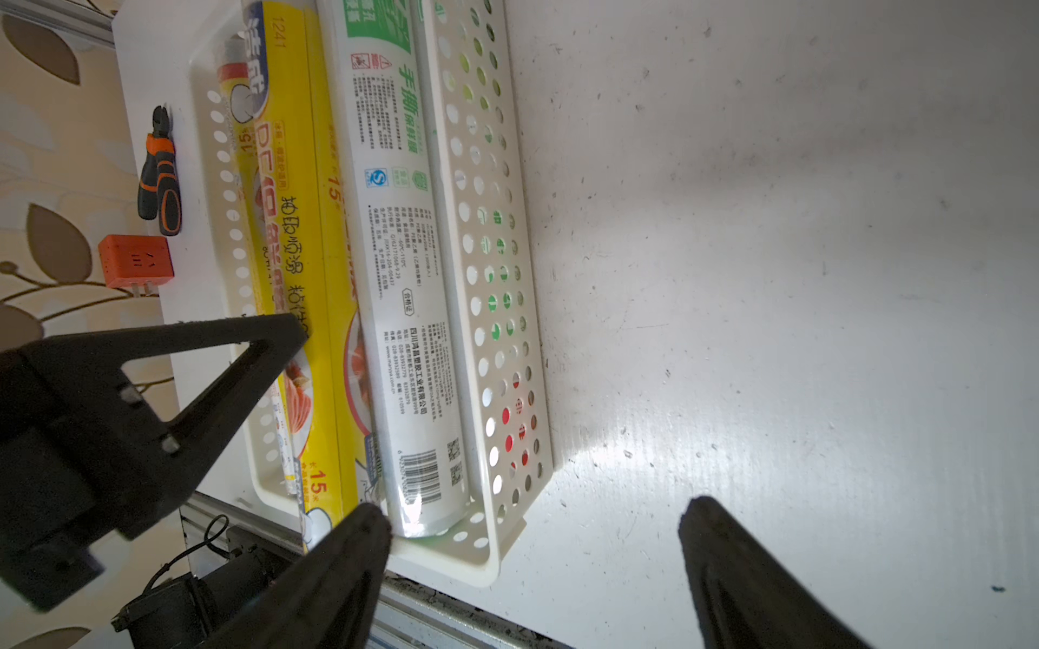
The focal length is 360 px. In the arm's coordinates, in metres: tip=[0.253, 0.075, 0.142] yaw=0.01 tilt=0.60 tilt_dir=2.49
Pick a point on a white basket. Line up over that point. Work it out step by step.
White basket: at (499, 363)
Spot straight below the gripper: (635, 388)
Offset right in the image ~ -0.062 m
Offset up in the image ~ 0.018 m
Image right, in the arm's axes = (cos(yaw), sin(yaw)) = (cos(0.01), sin(0.01)) = (1.000, 0.010)
Image up, in the arm's axes = (-sin(yaw), cos(yaw)) = (-0.010, 1.000)
Move = offset right * image right + offset up * image up = -0.062 * (1.000, 0.010) + 0.018 * (-0.010, 1.000) = (-0.062, 0.017) m
Target = tip + move = (0.253, 0.075) + (-0.062, 0.017) = (0.191, 0.092) m
Distance to move = sqrt((-0.062)**2 + 0.017**2) = 0.064 m
Already lined up (within 0.02 m)? 0.064 >= 0.02, so no
